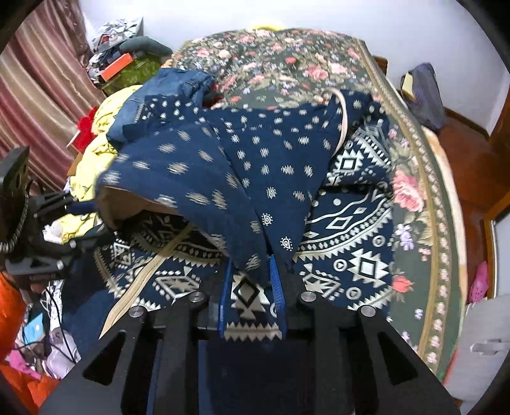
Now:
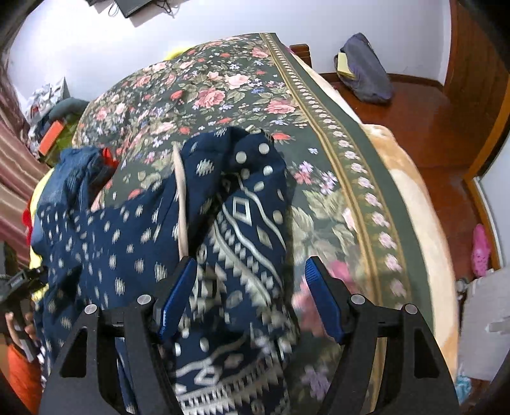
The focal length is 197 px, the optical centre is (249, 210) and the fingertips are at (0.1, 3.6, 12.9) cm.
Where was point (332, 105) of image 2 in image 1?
[405, 109]
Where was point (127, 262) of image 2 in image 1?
[292, 136]
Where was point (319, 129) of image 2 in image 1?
[398, 118]
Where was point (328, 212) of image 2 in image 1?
[405, 154]
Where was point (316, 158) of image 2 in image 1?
[398, 130]
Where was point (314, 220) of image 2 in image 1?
[398, 155]
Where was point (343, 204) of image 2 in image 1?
[412, 154]
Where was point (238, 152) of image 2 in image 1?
[370, 106]
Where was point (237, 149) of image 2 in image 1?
[370, 104]
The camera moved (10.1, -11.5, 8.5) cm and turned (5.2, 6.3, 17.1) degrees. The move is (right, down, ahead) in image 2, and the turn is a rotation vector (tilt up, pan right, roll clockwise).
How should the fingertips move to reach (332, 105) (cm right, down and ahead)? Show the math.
Match in image 1: (405, 109)
Lens distortion: too large to triangulate
Depth by eye ≈ 24.6 cm
Right of the camera ≈ 12.6 cm
Down from the camera ≈ -15.8 cm
From the fingertips = (right, down, depth) − fingertips = (12.6, -15.8, 24.6) − (0.1, 3.6, 12.9) = (12.5, -19.4, 11.7) cm
If I closed now, would that point be between the fingertips? no
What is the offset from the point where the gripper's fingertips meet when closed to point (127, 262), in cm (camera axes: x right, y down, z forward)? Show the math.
Match in image 1: (292, 136)
Lens distortion: too large to triangulate
Depth by eye ≈ 13.4 cm
Right of the camera ≈ -9.9 cm
Down from the camera ≈ 4.2 cm
From the fingertips = (right, down, depth) − fingertips = (-9.9, 4.2, 13.4) − (0.1, 3.6, 12.9) = (-10.0, 0.6, 0.5) cm
If I closed now, would that point be between the fingertips? no
